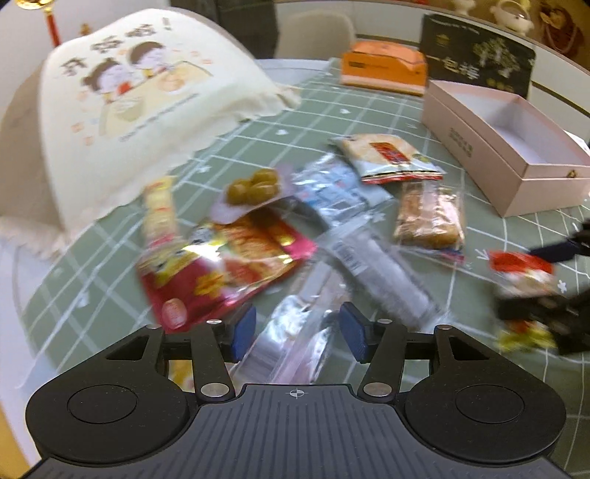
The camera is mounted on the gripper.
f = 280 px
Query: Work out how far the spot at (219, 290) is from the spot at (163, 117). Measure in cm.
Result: About 24.3 cm.
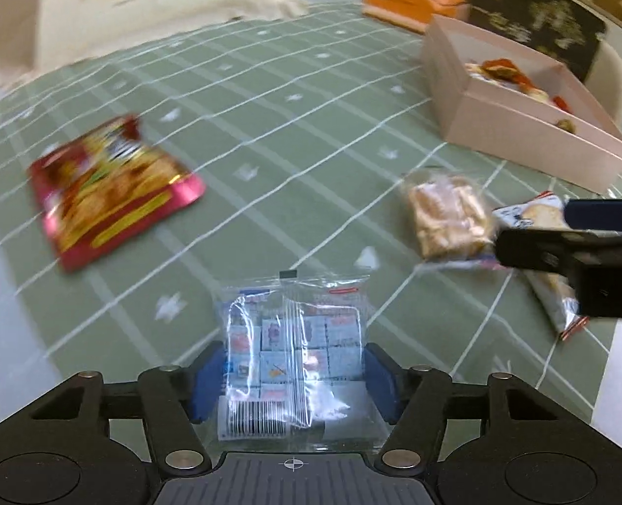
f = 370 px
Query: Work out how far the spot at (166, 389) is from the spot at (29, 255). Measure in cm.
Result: About 17.0 cm.
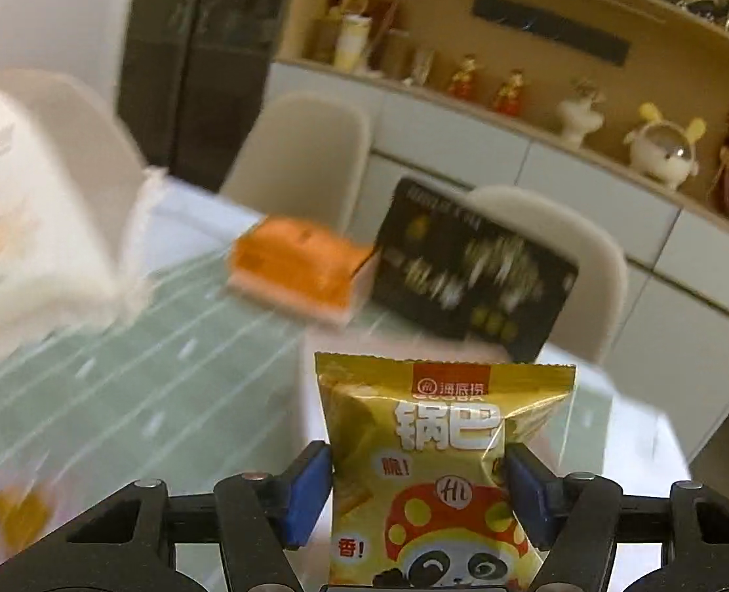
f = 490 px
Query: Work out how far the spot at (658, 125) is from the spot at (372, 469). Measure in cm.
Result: About 133.9 cm.
